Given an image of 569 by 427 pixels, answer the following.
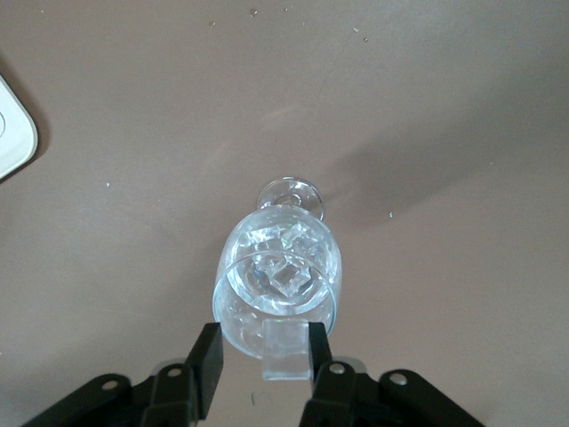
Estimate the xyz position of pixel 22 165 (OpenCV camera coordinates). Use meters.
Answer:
(-0.280, -0.052, 0.361)

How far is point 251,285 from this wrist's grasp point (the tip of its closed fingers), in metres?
0.034

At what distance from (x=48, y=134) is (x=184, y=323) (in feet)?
0.821

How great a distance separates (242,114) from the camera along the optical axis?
0.336 m

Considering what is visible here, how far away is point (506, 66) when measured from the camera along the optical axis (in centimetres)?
31.2

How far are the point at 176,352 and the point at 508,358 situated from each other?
392 mm

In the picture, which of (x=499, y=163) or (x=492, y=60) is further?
(x=499, y=163)

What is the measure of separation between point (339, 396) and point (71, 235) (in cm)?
38.0

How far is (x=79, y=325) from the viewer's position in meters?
0.412

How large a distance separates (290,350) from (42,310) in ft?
1.282

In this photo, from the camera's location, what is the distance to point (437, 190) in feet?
1.137

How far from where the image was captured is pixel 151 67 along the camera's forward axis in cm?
32.8

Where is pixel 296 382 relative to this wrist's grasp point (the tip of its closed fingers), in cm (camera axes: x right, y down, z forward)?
(2.3, 14.4, 25.4)

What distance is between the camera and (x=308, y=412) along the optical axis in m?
0.088

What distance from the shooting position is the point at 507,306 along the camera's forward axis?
377 mm

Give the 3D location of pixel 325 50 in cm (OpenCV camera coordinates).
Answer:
(3.6, -15.2, 31.7)

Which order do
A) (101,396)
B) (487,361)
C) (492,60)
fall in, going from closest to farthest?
1. (101,396)
2. (492,60)
3. (487,361)

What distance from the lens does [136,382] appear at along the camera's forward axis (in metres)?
0.431

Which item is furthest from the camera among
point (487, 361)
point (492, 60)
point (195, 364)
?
point (487, 361)

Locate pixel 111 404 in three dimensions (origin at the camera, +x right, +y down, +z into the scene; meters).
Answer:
(-0.052, 0.056, 0.102)

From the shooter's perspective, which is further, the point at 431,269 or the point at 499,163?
the point at 431,269

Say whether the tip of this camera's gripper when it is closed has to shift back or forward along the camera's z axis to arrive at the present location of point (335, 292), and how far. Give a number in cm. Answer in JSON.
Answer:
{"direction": "forward", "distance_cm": 2.4}

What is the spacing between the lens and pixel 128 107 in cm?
33.9

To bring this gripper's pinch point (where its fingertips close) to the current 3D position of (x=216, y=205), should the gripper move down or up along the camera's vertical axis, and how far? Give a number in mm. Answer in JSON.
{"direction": "up", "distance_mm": 69}

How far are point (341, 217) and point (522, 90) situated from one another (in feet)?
0.673

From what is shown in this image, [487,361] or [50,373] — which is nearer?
[487,361]

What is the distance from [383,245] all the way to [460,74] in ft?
0.592
